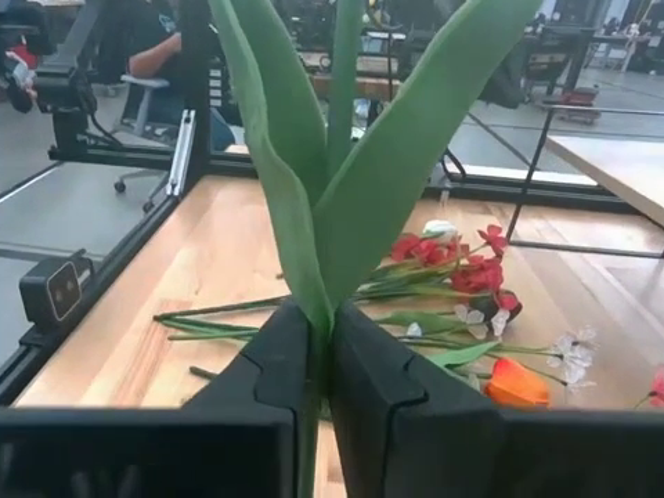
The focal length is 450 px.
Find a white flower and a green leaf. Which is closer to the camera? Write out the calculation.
White flower: pixel (440, 230), depth ≈ 56.4 cm
Green leaf: pixel (363, 208), depth ≈ 10.4 cm
Comparison: 10.4 < 56.4
Closer to the camera: green leaf
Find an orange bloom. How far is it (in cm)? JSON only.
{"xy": [516, 388], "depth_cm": 33.3}
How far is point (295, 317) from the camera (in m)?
0.092
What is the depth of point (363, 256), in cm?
10.6
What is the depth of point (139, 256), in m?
0.528
